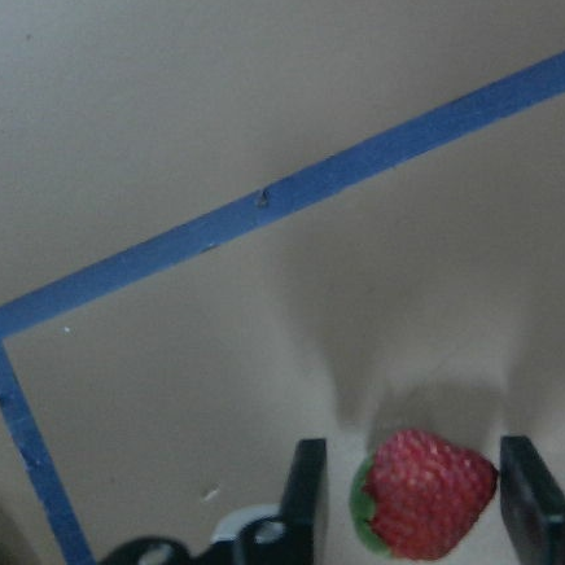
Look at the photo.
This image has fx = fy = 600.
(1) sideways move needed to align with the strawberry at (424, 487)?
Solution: Right: 2 millimeters.
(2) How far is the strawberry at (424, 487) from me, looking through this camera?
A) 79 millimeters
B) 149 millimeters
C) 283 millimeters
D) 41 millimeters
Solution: B) 149 millimeters
